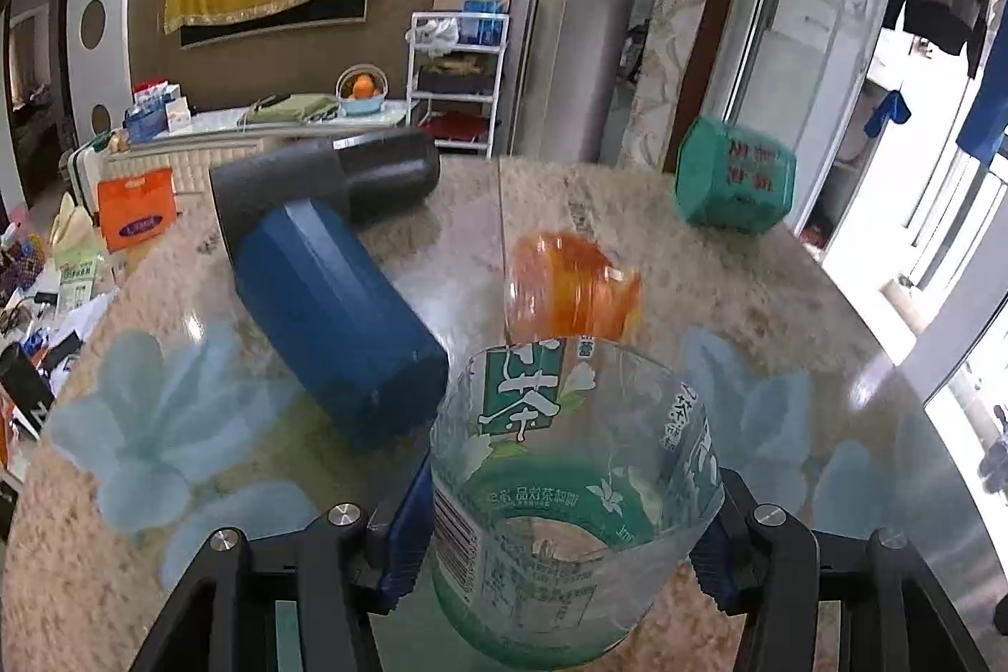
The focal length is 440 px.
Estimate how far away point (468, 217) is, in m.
0.348
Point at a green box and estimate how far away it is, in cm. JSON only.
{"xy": [737, 178], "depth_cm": 35.2}
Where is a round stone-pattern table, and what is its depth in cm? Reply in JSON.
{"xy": [823, 343], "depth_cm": 30.5}
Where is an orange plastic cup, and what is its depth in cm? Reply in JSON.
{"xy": [566, 289], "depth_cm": 20.8}
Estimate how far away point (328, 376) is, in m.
0.154
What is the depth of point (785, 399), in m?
0.253
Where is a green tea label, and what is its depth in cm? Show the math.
Position in the image: (522, 390)
Edge pixels: (485, 385), (557, 391)
Size in the image = √((557 − 485)² + (391 − 385)²) = 72 px
True size ≈ 1.9 cm
Depth = focal length × true size / size in the image = 440 × 1.9 / 72 = 11.6 cm
